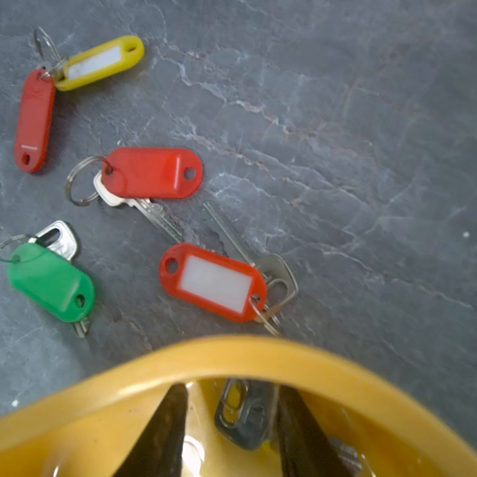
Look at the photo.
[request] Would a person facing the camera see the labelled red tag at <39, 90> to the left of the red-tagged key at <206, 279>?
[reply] No
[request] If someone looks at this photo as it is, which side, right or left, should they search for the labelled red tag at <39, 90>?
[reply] Left
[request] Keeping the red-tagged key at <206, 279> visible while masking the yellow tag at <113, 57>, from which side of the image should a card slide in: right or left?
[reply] Left
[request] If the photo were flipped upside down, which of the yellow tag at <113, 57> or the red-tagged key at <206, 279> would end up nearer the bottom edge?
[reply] The yellow tag
